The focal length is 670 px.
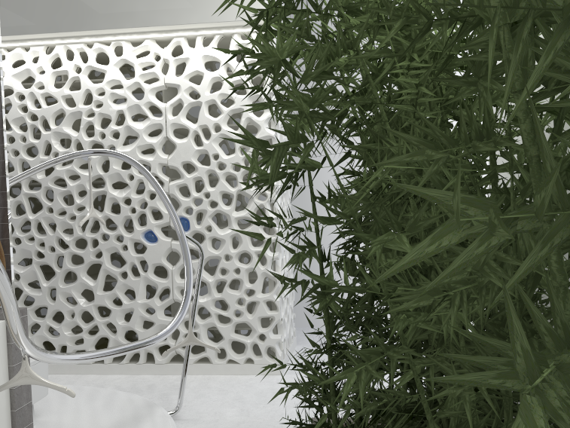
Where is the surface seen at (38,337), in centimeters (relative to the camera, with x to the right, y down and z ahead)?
(-238, 118, 638)

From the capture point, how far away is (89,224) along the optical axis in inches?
247

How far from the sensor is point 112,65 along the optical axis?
6211 millimetres

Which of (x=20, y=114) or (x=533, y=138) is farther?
(x=20, y=114)

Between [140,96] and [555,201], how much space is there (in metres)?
8.31

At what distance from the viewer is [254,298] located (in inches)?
240

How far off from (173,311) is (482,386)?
5983 millimetres

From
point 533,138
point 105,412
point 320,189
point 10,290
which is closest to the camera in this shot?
point 533,138

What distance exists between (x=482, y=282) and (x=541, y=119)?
86cm

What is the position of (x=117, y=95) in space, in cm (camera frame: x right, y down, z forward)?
(-155, -110, 623)

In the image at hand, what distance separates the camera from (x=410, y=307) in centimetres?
95

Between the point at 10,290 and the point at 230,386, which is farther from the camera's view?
the point at 230,386

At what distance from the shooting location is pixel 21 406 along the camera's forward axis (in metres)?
3.95

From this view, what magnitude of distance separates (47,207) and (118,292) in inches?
41.6

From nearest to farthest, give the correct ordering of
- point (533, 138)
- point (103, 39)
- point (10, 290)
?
1. point (533, 138)
2. point (10, 290)
3. point (103, 39)

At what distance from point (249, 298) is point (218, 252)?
510mm

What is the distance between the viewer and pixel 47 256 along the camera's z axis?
634 cm

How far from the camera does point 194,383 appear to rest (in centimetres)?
591

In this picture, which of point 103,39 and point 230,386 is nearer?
point 230,386

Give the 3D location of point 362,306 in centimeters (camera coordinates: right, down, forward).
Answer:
(37, 45, 321)

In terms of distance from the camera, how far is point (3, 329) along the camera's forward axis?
385 cm

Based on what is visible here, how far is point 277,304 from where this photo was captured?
6.08m

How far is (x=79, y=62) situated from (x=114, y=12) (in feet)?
2.36
